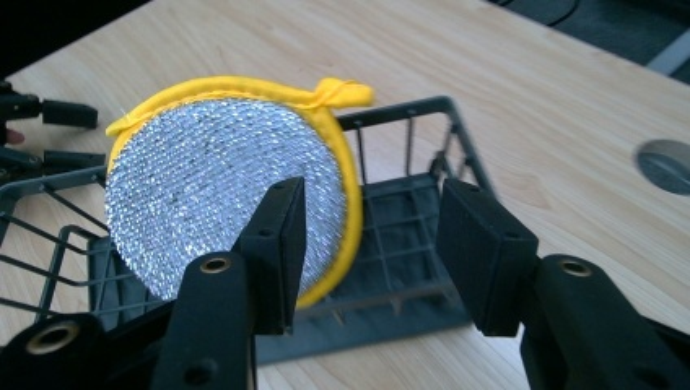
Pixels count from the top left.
Q1. Depth check: which is nearer the camera, the rack located at 407,244 or pixel 181,142?
A1. Pixel 181,142

Q2. Depth to pixel 77,161, please.
A2. 28.0 centimeters

Q3. What's the distance from my viewpoint to pixel 624,220?
A3. 24.0 centimeters

Q4. How far does the camera sit from pixel 344,190?
A4. 15.6 centimeters

Q5. Tell me the distance between the camera and pixel 585,47.
A5. 32.8 centimeters

Q6. Relative to the camera, is pixel 170,62 farther off than pixel 591,69?
A6. Yes

Q7. What's the distance between pixel 344,190 and the rack located at 407,244?
A7. 8.7 centimeters

